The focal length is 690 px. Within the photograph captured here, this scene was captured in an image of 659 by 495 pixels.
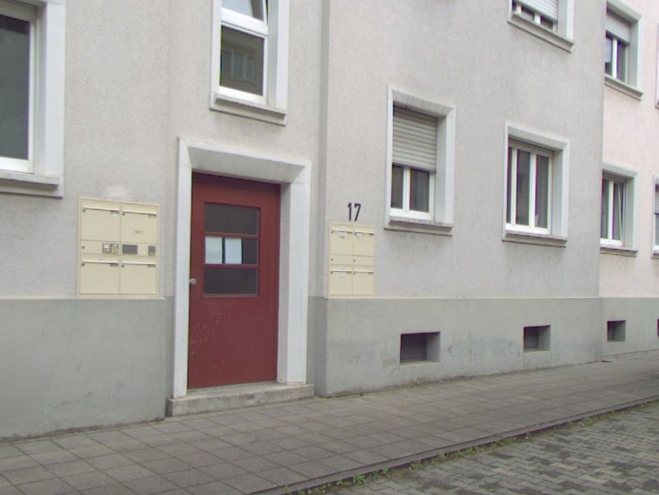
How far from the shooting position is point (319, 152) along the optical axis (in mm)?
7808

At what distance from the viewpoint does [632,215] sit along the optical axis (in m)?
14.5

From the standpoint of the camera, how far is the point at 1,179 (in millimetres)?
5184

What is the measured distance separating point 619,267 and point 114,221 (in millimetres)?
10928

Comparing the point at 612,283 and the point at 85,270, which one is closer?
the point at 85,270

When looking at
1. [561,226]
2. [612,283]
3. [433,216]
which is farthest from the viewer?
[612,283]

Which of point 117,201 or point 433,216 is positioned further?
point 433,216

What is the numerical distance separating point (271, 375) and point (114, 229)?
2542mm

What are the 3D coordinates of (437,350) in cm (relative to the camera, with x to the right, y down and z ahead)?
(140, 130, 912)

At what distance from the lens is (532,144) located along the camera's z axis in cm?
1126

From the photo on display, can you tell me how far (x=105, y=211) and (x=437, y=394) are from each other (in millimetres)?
4337

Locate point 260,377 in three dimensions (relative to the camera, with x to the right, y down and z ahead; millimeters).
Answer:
(-759, 1360, 7405)

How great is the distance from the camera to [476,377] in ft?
30.9

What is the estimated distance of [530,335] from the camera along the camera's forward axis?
11.0 metres

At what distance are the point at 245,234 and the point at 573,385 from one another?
471cm

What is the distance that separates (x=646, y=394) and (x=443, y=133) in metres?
4.11

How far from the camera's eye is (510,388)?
8.82m

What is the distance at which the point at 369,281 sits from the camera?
27.0 ft

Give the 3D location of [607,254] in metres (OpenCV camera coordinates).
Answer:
(5.18, 0.15, 13.40)

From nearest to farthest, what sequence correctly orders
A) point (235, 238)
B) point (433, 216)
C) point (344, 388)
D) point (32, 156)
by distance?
point (32, 156), point (235, 238), point (344, 388), point (433, 216)

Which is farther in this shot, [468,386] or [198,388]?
[468,386]

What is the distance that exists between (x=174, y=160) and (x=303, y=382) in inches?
107

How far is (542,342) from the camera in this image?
11.2 metres
